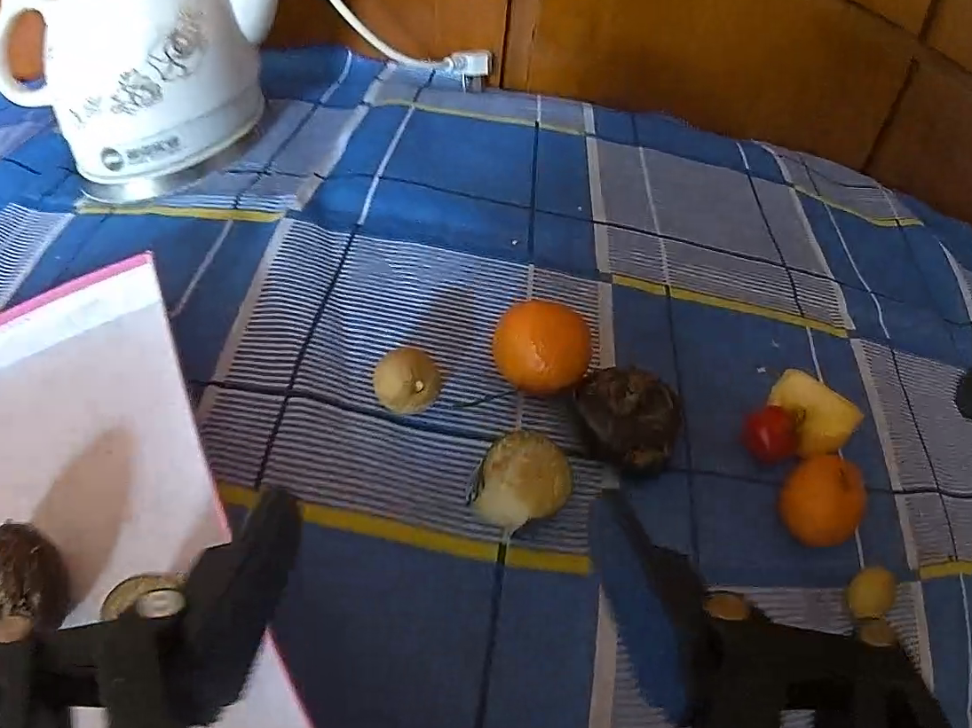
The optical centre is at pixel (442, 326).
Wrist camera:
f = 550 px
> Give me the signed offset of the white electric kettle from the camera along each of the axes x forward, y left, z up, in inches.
(9.7, 6.6, 6.7)
